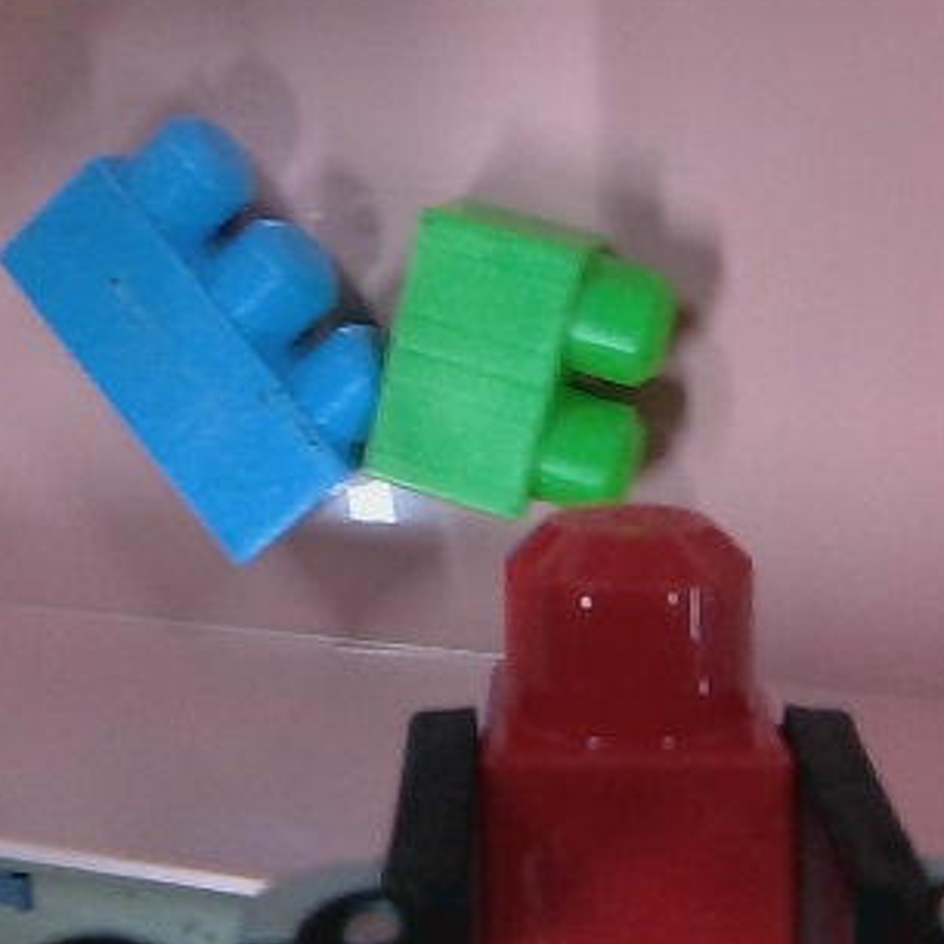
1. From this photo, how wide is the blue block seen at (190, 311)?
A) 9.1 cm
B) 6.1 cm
B
